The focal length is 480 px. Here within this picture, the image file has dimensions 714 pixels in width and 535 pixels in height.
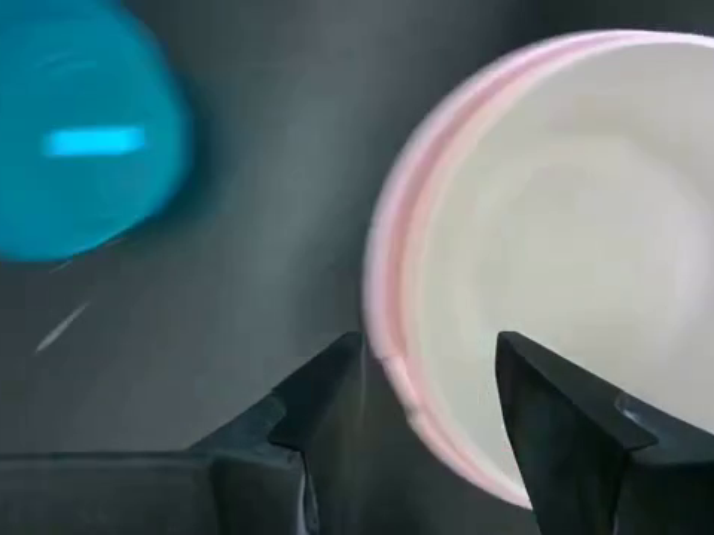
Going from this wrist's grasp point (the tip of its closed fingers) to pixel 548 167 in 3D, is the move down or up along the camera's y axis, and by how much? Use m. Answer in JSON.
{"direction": "up", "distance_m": 0.065}

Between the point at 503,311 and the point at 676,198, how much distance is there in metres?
0.094

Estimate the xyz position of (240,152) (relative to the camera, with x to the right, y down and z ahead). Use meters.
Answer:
(-0.063, -0.063, 0.268)

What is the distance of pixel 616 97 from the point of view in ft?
0.608

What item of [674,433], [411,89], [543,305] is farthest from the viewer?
[411,89]

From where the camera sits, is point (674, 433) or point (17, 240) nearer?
point (674, 433)

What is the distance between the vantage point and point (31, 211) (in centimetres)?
25.2

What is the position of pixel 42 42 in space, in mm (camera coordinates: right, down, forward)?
(-163, -117, 259)

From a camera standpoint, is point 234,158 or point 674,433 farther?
point 234,158

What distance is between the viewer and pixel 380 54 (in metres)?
0.261

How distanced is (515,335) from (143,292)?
0.759 feet

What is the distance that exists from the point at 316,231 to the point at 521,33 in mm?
156

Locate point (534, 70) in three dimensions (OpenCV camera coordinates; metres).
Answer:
(0.065, -0.072, 0.171)

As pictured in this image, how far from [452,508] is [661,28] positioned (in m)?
0.293

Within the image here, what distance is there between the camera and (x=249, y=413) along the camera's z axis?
0.069 metres

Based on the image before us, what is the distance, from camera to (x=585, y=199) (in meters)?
0.219

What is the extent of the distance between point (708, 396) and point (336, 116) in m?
0.226

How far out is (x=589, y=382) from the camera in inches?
3.01

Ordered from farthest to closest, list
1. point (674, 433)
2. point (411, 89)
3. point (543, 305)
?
point (411, 89)
point (543, 305)
point (674, 433)

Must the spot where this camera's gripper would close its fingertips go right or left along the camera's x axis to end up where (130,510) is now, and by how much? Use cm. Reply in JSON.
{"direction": "left", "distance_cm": 3.4}

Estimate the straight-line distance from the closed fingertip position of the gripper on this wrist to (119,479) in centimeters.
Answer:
8.0

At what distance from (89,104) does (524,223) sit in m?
0.238

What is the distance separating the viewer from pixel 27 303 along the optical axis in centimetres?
27.9

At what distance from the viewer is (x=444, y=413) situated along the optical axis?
179 millimetres

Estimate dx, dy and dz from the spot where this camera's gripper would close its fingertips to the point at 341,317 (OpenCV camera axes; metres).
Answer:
(-0.025, 0.008, 0.162)

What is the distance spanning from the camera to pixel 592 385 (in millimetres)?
76

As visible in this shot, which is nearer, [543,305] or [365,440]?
[543,305]
